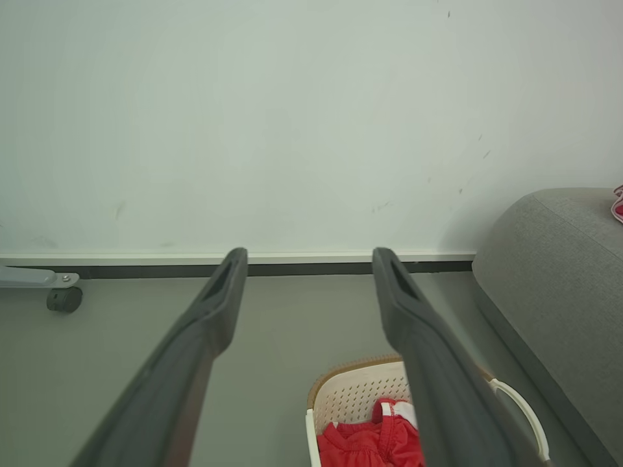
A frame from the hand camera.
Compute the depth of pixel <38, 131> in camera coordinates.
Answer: 53.7 cm
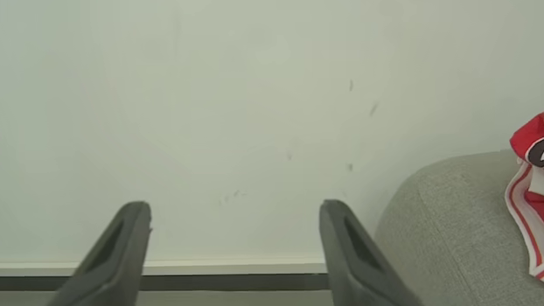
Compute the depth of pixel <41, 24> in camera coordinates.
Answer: 59.0 cm
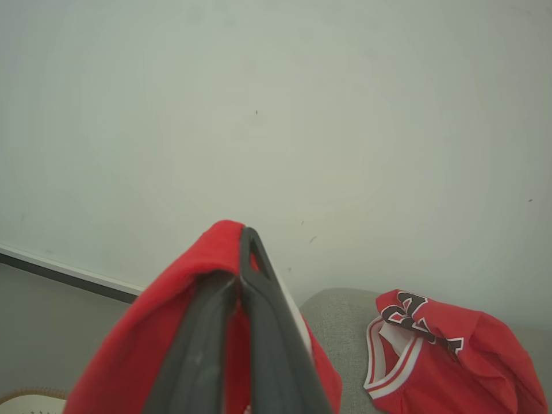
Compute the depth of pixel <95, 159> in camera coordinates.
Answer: 63.0 cm
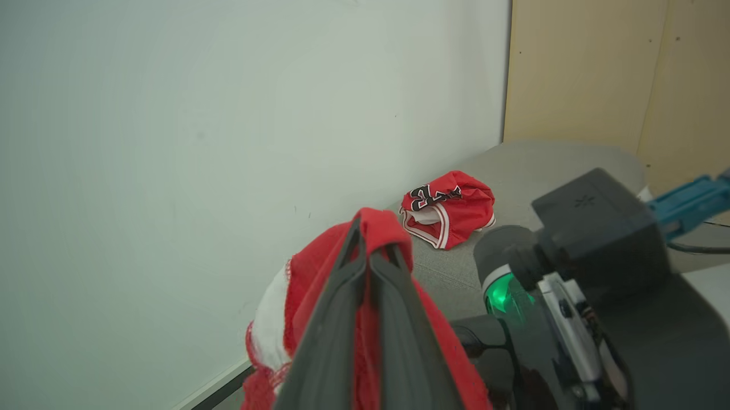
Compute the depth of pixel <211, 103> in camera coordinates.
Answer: 50.2 cm
